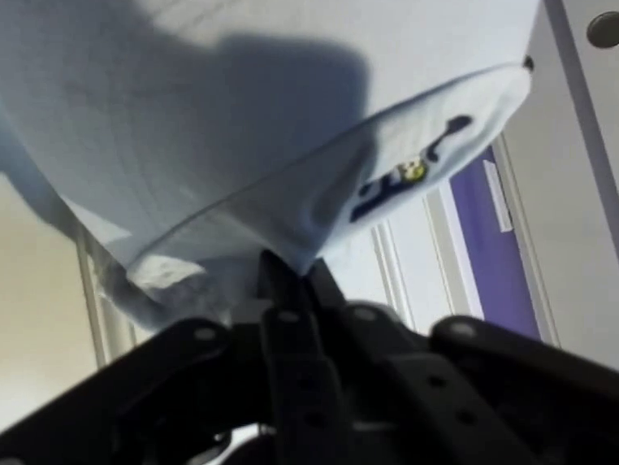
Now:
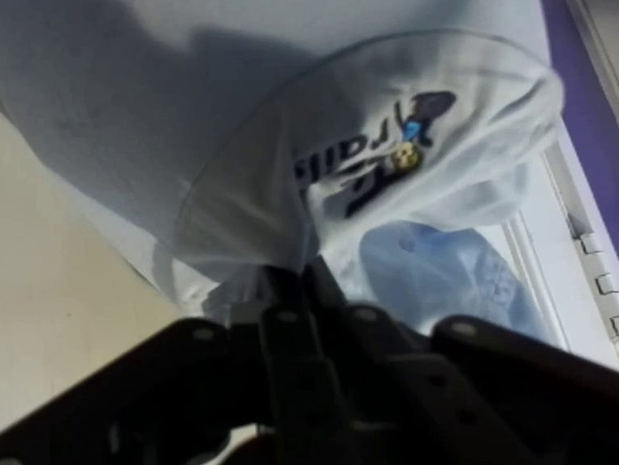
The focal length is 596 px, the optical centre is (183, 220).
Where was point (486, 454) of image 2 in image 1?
on the gripper
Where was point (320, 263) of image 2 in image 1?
on the gripper
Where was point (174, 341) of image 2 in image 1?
on the gripper
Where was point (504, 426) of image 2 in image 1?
on the gripper
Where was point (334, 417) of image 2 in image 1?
on the gripper
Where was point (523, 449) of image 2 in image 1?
on the gripper
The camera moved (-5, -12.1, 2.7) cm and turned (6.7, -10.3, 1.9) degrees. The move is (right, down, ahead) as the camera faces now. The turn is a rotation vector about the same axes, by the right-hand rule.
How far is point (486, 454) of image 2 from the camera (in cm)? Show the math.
Match in image 1: it moves with the camera, so can't triangulate
Estimated depth ≈ 7.8 cm
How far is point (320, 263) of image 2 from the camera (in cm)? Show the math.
Match in image 1: it moves with the camera, so can't triangulate
Estimated depth ≈ 15.4 cm
